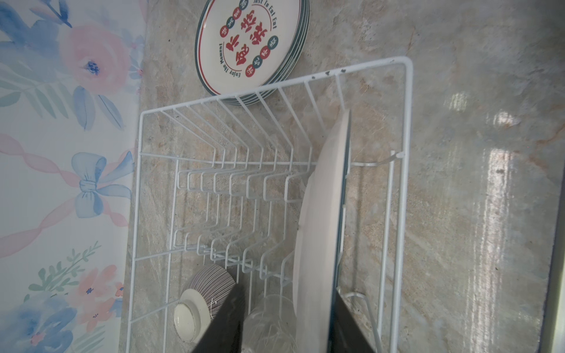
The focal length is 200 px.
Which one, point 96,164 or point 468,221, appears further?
point 96,164

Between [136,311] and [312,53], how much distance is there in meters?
0.644

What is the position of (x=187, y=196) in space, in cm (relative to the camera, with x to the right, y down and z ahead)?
(-18.6, 3.0, 40.5)

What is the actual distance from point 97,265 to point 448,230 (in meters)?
0.702

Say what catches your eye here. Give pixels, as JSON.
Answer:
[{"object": "upright plate", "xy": [321, 214]}, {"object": "dish rack", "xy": [406, 122]}]

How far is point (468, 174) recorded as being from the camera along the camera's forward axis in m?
0.201

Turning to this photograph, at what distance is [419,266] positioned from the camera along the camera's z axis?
21.8 cm

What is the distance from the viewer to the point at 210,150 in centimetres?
37.9

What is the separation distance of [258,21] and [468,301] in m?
0.421

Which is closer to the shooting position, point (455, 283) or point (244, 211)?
point (455, 283)

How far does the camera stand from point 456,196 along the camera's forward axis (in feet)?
0.673

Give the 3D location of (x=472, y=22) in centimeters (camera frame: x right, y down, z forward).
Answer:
(19.9, -15.2, 20.3)

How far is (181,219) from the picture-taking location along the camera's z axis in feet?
1.352

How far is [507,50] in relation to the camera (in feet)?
0.625

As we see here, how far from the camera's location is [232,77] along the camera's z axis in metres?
0.326

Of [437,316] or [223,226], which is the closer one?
[437,316]

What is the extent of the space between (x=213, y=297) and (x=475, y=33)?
41.8cm

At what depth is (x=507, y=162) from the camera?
0.617 feet
